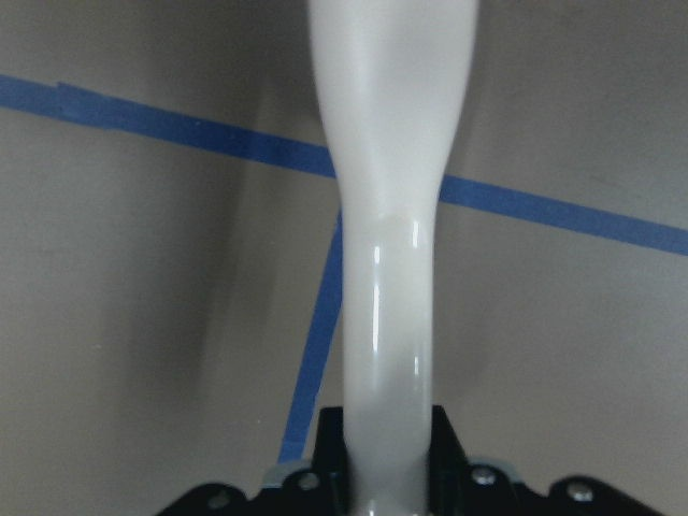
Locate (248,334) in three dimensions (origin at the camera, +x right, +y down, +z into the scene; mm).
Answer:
(-39, 31, 193)

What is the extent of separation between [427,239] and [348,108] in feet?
0.127

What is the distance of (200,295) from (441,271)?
9.1 cm

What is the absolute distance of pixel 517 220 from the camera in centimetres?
18.5

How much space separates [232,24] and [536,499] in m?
0.155

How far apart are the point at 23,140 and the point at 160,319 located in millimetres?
76

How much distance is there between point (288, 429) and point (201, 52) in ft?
0.491

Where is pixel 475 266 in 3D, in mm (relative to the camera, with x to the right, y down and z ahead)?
(48, 4, 190)

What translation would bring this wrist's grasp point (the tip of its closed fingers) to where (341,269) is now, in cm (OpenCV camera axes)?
(-1.4, -5.5, 2.7)

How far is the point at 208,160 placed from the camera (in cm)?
16.8

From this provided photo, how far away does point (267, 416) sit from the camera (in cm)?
20.7

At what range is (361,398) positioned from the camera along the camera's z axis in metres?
0.131

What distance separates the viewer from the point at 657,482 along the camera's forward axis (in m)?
0.239

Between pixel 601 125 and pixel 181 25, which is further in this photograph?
pixel 601 125

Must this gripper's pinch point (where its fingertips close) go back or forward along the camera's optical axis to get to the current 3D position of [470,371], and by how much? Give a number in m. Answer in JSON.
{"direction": "forward", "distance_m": 0.048}

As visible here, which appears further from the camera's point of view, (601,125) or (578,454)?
(578,454)

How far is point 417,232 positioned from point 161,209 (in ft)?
0.314

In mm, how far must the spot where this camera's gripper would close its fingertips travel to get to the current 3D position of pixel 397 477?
30

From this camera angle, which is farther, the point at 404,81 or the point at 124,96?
the point at 124,96

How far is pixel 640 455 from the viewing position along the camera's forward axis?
0.232m

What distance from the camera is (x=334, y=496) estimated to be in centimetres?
11.5

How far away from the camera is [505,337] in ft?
0.666

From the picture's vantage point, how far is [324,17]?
120 millimetres

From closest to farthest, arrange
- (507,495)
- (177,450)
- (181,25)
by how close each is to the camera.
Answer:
(507,495) → (181,25) → (177,450)

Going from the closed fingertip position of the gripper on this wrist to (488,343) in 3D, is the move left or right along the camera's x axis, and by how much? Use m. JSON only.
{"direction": "right", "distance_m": 0.046}

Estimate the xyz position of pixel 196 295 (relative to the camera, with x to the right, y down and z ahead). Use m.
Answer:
(-0.058, 0.015, 0.186)

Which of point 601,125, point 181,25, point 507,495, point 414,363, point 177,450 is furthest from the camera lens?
point 177,450
